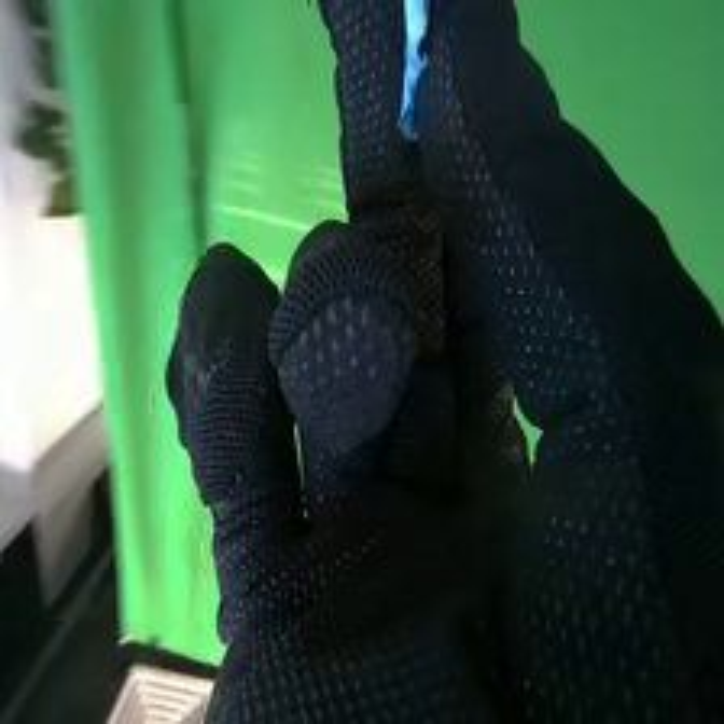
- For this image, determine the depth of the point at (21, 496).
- 264 centimeters
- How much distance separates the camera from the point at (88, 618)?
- 245 centimeters
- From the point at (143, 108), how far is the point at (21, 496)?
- 294 centimeters
